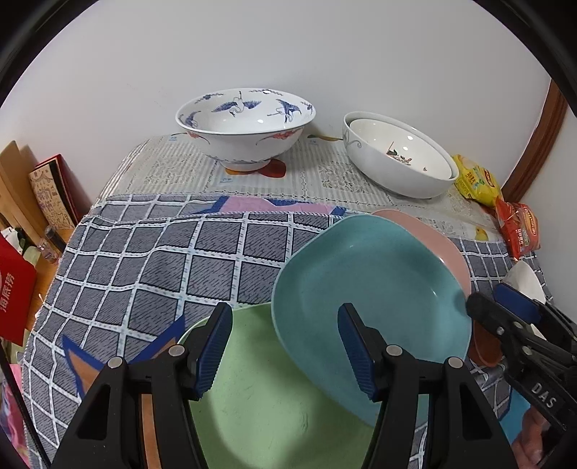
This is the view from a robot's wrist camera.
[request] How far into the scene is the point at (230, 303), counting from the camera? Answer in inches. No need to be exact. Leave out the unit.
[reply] 7
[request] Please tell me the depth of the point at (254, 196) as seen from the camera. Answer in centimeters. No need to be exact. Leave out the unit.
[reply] 24
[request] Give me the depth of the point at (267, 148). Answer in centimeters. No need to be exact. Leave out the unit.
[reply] 23
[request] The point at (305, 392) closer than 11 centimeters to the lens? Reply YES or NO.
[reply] NO
